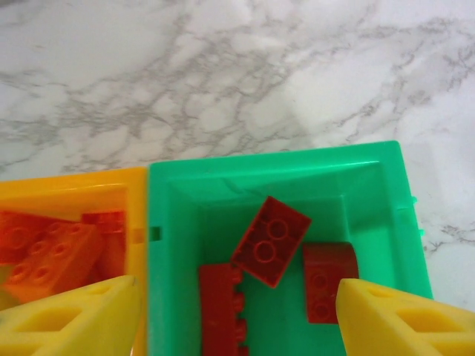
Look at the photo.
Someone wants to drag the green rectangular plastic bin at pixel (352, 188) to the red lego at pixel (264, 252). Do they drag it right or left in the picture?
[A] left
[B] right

[A] left

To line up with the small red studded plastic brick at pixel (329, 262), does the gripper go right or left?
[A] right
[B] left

[A] right

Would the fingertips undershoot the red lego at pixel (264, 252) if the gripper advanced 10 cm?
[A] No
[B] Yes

[A] No

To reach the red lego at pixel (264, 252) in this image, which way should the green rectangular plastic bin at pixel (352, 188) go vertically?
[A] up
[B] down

[B] down

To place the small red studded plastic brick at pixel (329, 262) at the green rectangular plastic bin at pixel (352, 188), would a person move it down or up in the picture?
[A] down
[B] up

[B] up

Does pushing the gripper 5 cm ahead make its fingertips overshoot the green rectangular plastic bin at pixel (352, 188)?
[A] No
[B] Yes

[A] No

